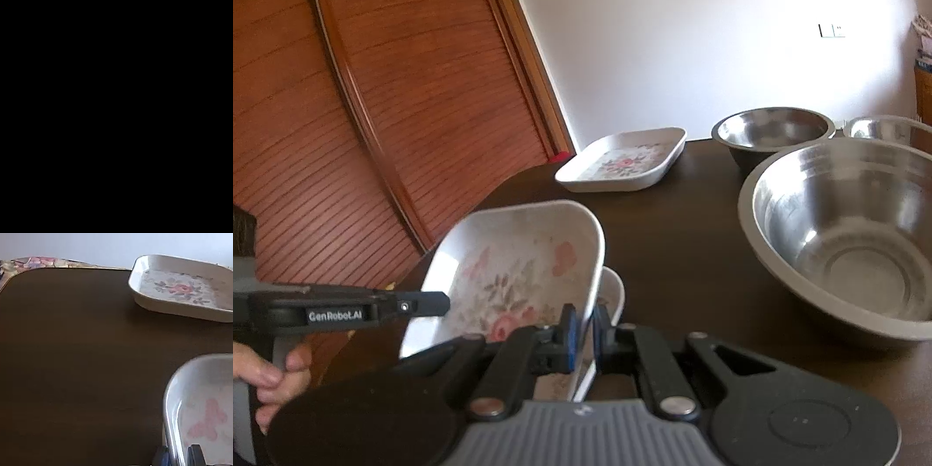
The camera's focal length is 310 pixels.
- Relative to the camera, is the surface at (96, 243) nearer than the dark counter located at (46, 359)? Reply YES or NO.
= NO.
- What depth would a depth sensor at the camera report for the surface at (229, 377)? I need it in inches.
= 6.5
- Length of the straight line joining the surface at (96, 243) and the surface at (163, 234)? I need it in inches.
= 17.3
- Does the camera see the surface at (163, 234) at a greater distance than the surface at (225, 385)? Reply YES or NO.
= YES.
